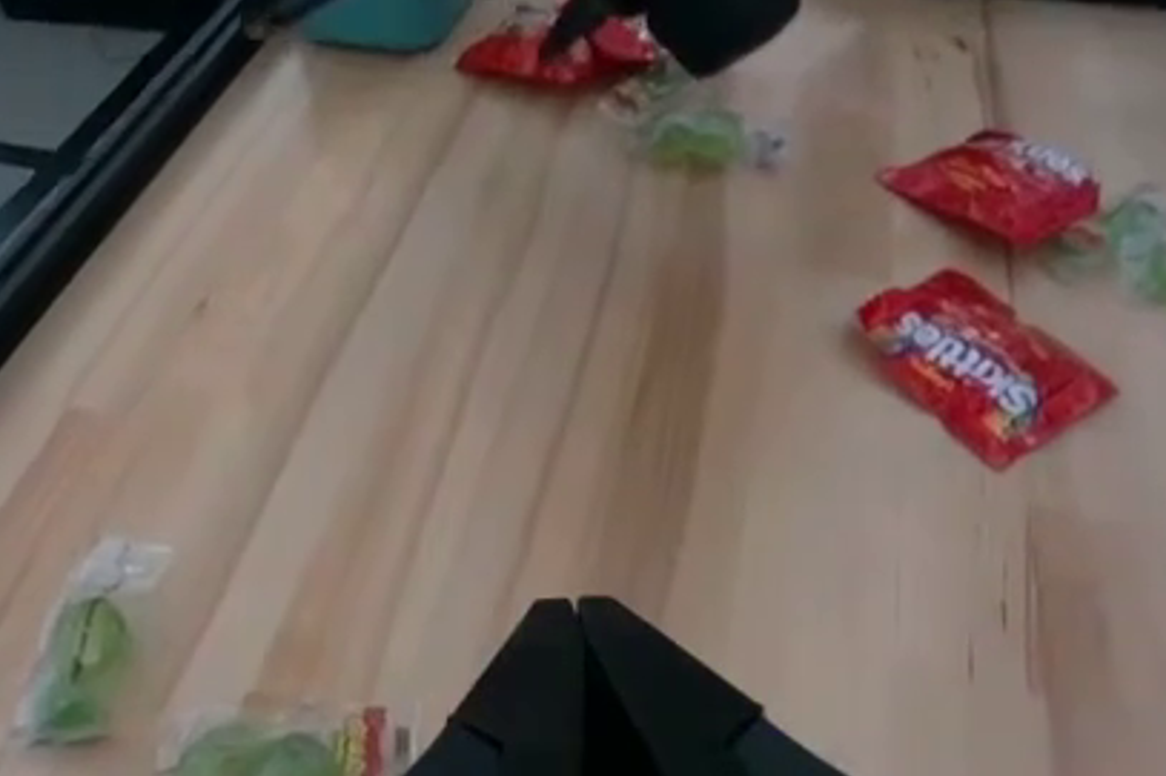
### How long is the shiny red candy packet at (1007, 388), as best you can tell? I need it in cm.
Roughly 8.2 centimetres

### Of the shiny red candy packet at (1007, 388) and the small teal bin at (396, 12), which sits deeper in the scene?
The small teal bin

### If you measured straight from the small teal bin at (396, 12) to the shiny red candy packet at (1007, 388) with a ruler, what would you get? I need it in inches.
Roughly 13.7 inches

